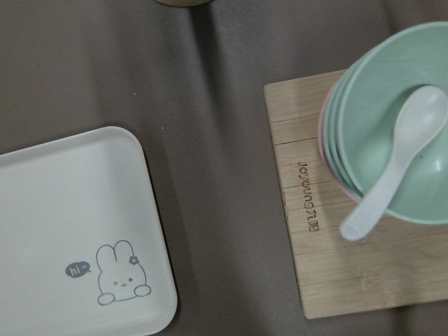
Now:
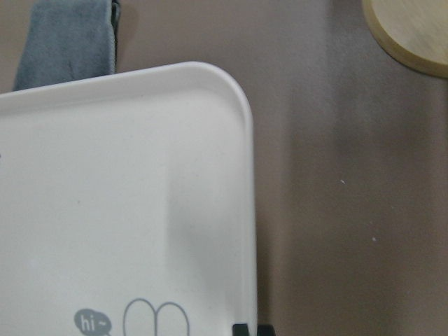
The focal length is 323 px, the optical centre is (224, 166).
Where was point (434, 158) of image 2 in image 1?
[193, 64]
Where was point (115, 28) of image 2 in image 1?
out of view
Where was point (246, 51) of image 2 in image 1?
[47, 11]
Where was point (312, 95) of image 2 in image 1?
[105, 36]
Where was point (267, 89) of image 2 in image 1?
[70, 38]
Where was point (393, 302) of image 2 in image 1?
[188, 167]
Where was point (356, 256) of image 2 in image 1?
[159, 144]
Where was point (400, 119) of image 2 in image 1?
[167, 41]
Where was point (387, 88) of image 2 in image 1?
[154, 21]
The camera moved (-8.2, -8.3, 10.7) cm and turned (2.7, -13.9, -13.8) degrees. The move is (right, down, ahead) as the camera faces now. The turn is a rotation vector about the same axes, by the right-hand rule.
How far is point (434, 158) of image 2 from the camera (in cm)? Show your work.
Same point in image 1: (193, 64)
Lens distortion: small
Corrected for the turn = (193, 64) rotated by (-2.7, 13.9, 13.8) degrees = (295, 84)
Parallax in x = 295 - 434 = -139 px
Pixels from centre = 295 - 224 = 71 px
Depth = (focal length * move right - pixels from centre * move ahead) / parallax = (323 * (-8.2) - 71 * 10.7) / (-139) = (-2648.6 - 759.7) / (-139) = -3408.3 / (-139) = 24.5 cm
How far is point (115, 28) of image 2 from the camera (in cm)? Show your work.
Same point in image 1: out of view, so can't triangulate
Depth ~ 34.6 cm
